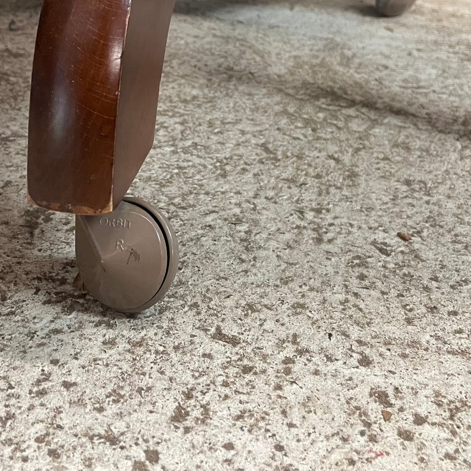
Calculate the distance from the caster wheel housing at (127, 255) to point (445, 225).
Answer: 191mm
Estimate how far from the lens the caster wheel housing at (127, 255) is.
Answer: 545mm
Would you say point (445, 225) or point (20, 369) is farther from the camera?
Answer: point (445, 225)
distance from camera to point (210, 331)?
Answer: 553mm
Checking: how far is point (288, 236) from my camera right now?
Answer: 619mm
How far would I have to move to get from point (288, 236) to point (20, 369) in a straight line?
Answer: 165mm
